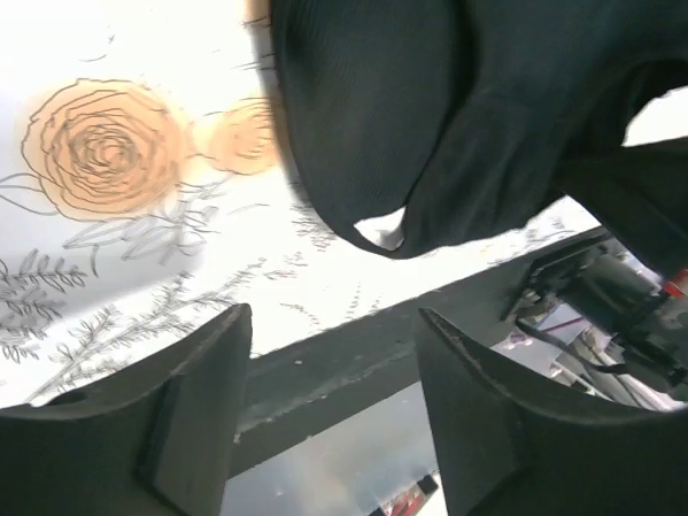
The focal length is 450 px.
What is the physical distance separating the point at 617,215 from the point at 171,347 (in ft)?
0.801

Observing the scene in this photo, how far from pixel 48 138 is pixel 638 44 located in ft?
0.856

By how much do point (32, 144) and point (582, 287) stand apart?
1.409 ft

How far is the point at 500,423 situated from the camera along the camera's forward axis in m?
0.074

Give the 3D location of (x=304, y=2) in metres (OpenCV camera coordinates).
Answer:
(-0.010, -0.067, 0.117)

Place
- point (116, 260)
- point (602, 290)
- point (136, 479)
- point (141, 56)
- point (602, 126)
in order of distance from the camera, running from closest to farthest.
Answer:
point (136, 479)
point (141, 56)
point (116, 260)
point (602, 126)
point (602, 290)

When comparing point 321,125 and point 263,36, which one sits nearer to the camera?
point 263,36

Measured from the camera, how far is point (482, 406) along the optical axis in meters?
0.083

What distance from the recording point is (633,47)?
226 mm

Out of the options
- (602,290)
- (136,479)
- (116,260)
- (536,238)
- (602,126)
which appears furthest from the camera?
(602,290)

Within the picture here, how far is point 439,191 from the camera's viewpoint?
20.7 centimetres

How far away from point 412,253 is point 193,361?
149mm

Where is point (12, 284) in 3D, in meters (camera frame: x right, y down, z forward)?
(-0.092, 0.007, 0.122)

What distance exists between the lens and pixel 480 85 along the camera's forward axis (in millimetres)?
176

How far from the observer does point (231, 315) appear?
0.431 feet

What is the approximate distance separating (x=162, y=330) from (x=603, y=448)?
154 millimetres

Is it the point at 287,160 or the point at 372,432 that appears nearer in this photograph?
the point at 287,160

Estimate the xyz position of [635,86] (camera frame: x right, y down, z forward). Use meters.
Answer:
(0.162, -0.095, 0.252)

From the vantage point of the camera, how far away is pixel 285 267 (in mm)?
187

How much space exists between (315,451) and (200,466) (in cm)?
27.2

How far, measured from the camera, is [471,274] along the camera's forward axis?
0.306 meters

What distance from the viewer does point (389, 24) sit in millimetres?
137

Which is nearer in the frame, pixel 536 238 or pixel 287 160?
pixel 287 160
